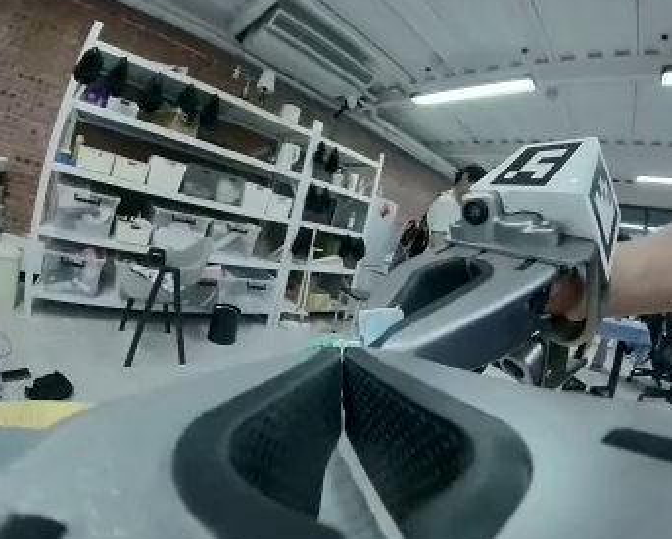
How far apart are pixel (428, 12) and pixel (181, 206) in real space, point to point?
2.66 m
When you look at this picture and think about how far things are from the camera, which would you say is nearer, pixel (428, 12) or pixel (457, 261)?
pixel (457, 261)
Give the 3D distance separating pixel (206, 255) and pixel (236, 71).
1.75 m
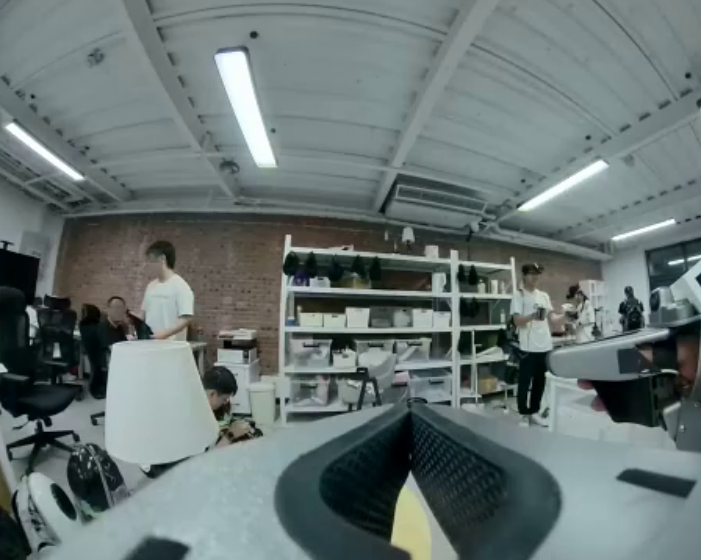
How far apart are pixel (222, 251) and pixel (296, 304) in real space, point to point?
1.31 m
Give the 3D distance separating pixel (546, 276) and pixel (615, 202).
1.91 m
